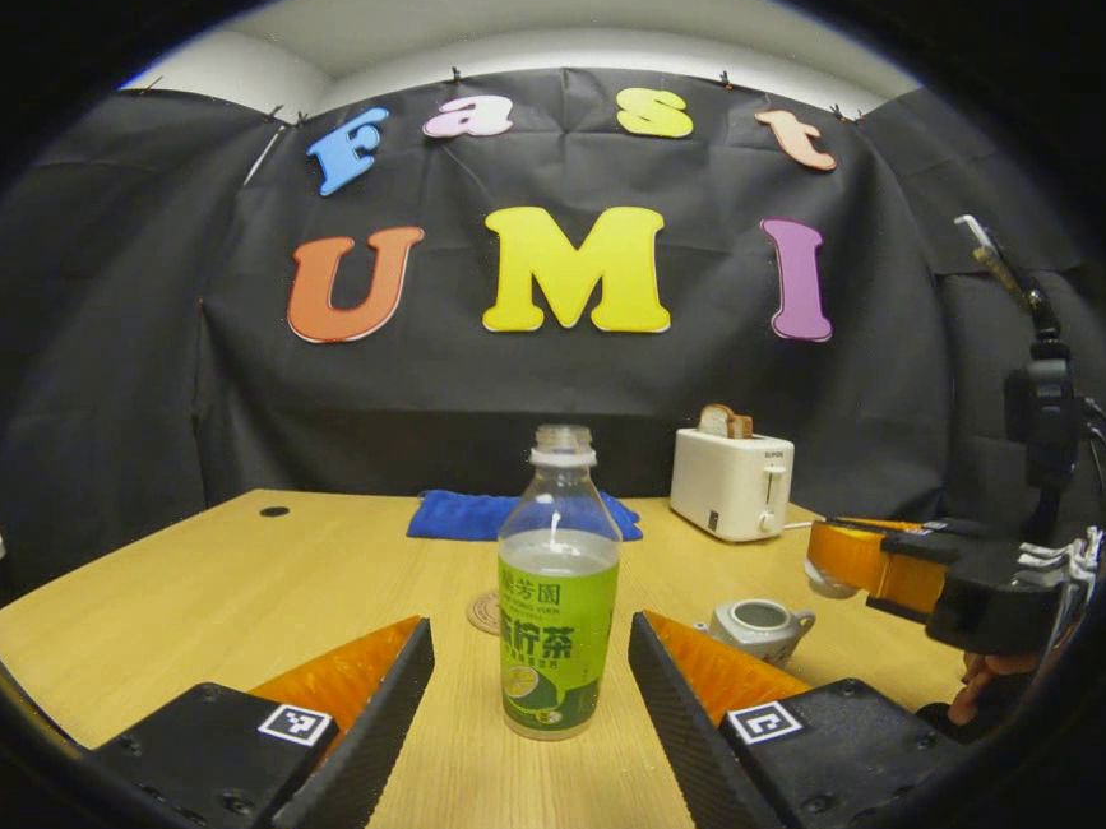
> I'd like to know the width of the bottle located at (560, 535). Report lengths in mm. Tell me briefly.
My estimate is 49 mm.
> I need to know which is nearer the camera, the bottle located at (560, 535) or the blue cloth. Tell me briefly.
The bottle is closer to the camera.
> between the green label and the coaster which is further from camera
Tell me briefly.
The coaster is deeper.
